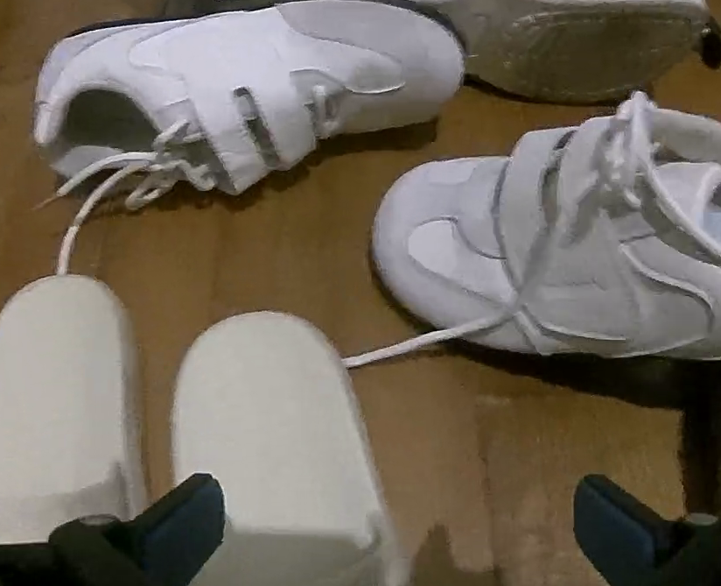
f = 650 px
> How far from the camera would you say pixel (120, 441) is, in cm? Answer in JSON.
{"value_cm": 27.9}
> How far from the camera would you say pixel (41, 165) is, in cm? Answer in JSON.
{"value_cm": 40.3}
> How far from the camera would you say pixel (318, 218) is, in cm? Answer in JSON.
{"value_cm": 38.0}
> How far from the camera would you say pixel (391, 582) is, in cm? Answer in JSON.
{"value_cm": 25.0}
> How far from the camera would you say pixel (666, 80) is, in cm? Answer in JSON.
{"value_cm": 47.3}
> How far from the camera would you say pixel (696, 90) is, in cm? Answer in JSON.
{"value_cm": 46.8}
